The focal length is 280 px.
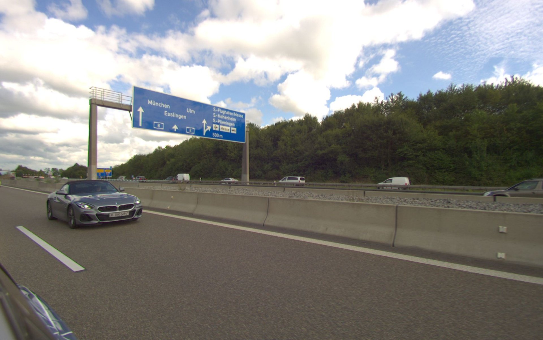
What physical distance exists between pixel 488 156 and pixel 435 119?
13.7 m

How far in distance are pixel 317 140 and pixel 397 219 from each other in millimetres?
57042

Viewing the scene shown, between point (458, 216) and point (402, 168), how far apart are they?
4639 centimetres

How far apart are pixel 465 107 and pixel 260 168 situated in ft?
139

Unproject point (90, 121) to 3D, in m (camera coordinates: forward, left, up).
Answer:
(24.96, 15.66, 4.07)

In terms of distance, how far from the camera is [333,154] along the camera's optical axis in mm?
54066

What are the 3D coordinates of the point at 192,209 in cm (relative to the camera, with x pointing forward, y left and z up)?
(1030, 273, -142)

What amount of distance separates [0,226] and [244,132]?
30.7 meters

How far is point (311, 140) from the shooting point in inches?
2665

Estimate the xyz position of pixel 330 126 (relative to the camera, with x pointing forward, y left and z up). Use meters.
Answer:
(62.53, -13.94, 9.22)

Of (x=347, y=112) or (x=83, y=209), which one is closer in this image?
(x=83, y=209)

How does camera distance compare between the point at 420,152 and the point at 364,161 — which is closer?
the point at 420,152

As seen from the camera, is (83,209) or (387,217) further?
(83,209)

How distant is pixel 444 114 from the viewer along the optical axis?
4871cm

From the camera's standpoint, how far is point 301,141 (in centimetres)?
6639

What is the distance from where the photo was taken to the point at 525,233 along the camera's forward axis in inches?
175

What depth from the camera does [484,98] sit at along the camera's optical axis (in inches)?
1848

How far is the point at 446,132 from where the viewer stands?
4735 cm

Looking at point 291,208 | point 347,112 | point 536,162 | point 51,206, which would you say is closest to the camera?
point 291,208

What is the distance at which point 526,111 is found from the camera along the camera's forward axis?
38164 millimetres

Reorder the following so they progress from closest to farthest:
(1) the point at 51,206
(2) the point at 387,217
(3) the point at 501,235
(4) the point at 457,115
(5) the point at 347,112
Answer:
(3) the point at 501,235 → (2) the point at 387,217 → (1) the point at 51,206 → (4) the point at 457,115 → (5) the point at 347,112

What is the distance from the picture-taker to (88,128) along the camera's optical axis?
82.3 feet

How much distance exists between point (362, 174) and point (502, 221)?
4814cm
